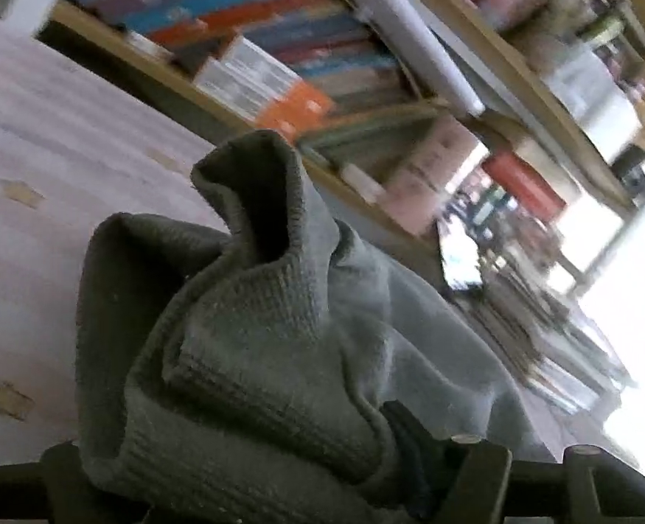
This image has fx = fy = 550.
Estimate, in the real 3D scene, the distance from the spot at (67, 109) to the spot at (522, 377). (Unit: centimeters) 63.2 cm
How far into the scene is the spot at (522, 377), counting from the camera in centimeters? 70.5 cm
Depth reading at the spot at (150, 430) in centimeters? 7.7 cm
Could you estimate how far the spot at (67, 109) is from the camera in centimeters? 40.2 cm
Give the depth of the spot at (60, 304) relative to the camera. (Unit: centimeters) 21.5 cm
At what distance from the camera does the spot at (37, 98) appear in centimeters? 37.6 cm
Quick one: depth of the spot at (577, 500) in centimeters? 7.3 cm
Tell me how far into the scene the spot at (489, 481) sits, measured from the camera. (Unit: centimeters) 8.2 cm
